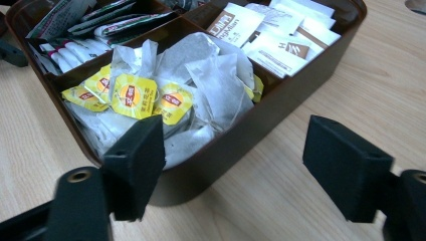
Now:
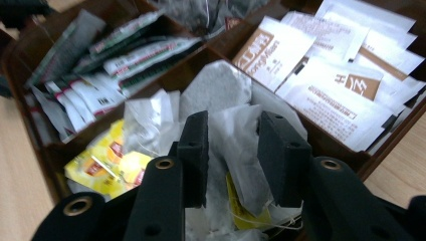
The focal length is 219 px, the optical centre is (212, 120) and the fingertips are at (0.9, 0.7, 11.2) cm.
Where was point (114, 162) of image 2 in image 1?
[102, 91]
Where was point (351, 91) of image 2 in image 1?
[289, 53]
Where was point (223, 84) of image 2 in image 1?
[198, 48]
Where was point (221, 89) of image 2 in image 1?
[195, 51]
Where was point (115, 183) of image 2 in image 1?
[102, 106]
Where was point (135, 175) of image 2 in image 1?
[125, 91]
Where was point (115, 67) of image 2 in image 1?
[105, 27]
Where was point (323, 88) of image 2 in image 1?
[269, 52]
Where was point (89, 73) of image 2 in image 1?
[81, 38]
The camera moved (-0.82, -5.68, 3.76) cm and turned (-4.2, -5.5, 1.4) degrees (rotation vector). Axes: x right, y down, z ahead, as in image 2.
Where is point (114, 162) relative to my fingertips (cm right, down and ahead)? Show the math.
Same point in image 1: (102, 91)
Lens distortion: small
With the camera's turn undone = (102, 91) rotated by (4.2, 5.5, -1.4) degrees = (125, 78)
Parallax in y = 78 − 162 = -84 px
Pixels from centre = 78 − 120 = -42 px
Depth = (focal length × move down − pixels from centre × move ahead) / parallax = (219 × (-5.68) − (-42) × 3.76) / (-84) = (-1243.92 − (-157.92)) / (-84) = -1086 / (-84) = 12.9 cm
Right of the camera = (x − centre x) × depth / focal length = (114 − 212) × 12.9 / 219 = -5.8 cm
Down from the camera = (y − centre y) × depth / focal length = (162 − 120) × 12.9 / 219 = 2.5 cm
From the fingertips = (right, down, depth) − fingertips = (-5.8, 2.5, 12.9) − (0.9, 0.7, 11.2) = (-6.7, 1.8, 1.7) cm
Between the fingers? no
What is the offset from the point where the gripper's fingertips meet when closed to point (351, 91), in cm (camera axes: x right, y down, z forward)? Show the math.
Same point in image 1: (289, 53)
Lens distortion: small
With the camera's turn undone = (289, 53) rotated by (4.2, 5.5, -1.4) degrees = (314, 30)
Parallax in y = 30 − 91 = -61 px
Pixels from centre = 30 − 120 = -90 px
Depth = (focal length × move down − pixels from centre × move ahead) / parallax = (219 × (-5.68) − (-90) × 3.76) / (-61) = (-1243.92 − (-338.4)) / (-61) = -905.52 / (-61) = 14.8 cm
Right of the camera = (x − centre x) × depth / focal length = (351 − 212) × 14.8 / 219 = 9.4 cm
Down from the camera = (y − centre y) × depth / focal length = (91 − 120) × 14.8 / 219 = -2.0 cm
From the fingertips = (right, down, depth) − fingertips = (9.4, -2.0, 14.8) − (0.9, 0.7, 11.2) = (8.5, -2.7, 3.6) cm
Between the fingers? no
